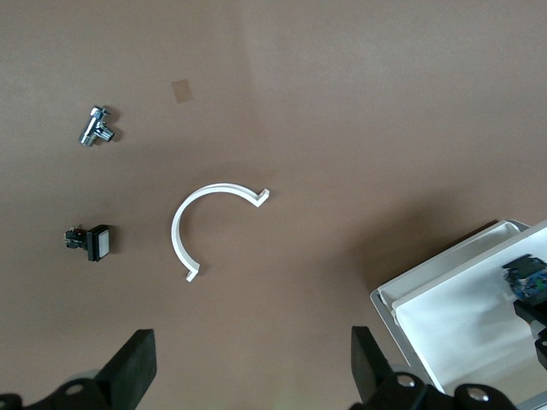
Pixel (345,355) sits 64 centimetres from the camera.
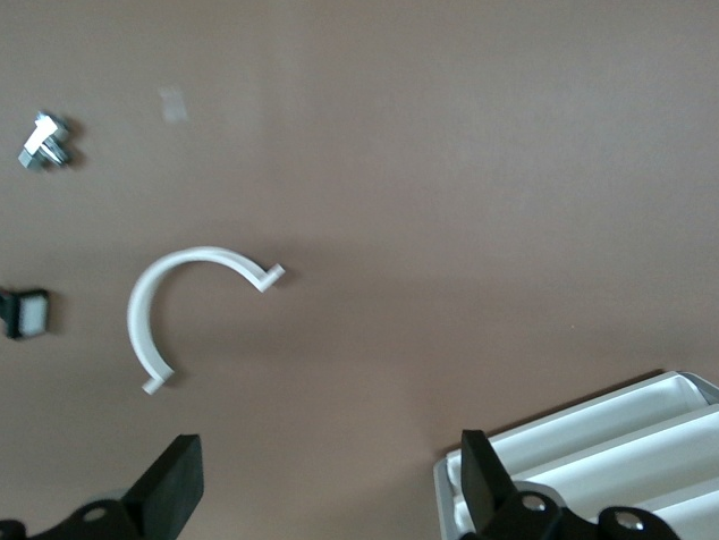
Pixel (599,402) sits 44 centimetres from the camera.
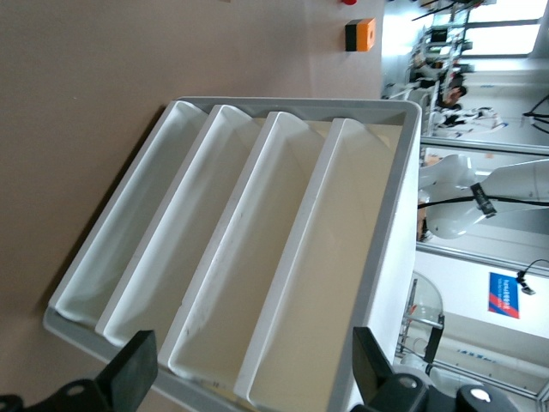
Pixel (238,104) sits 36 centimetres from the camera.
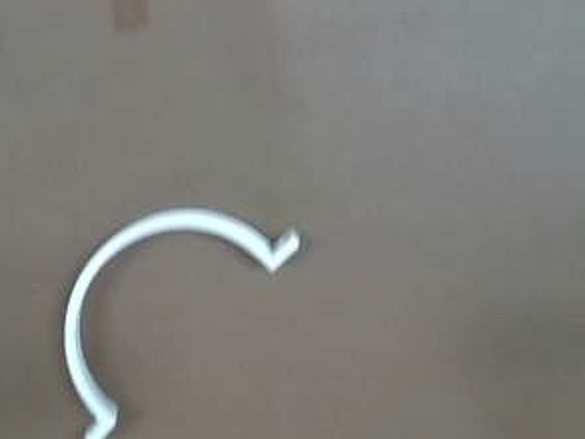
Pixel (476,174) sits 56 centimetres from the camera.
